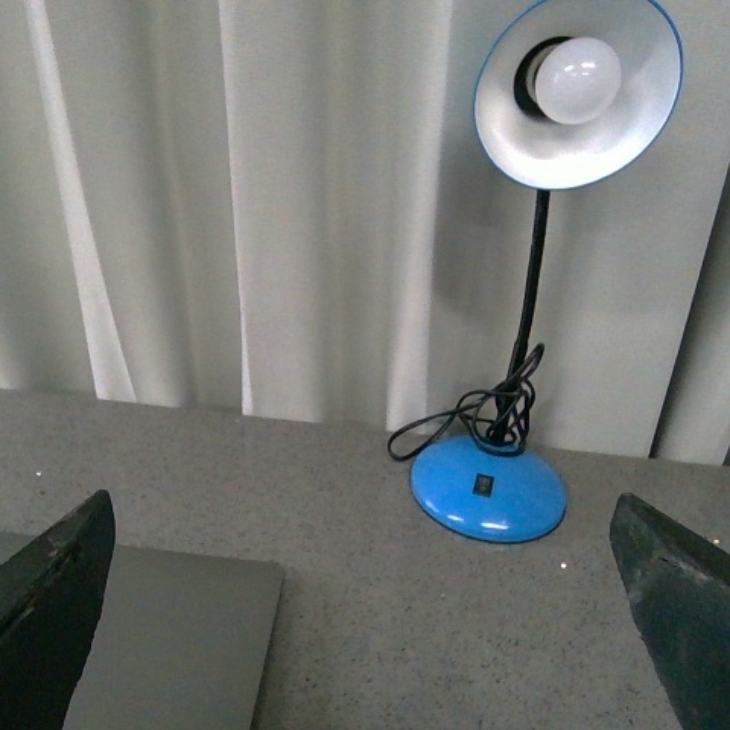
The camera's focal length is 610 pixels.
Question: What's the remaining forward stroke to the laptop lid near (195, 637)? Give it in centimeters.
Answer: 19.4

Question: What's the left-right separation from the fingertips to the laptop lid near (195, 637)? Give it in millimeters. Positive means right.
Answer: -83

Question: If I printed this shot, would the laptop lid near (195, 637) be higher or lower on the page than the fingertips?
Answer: lower

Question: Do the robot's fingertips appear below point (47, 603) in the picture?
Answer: no

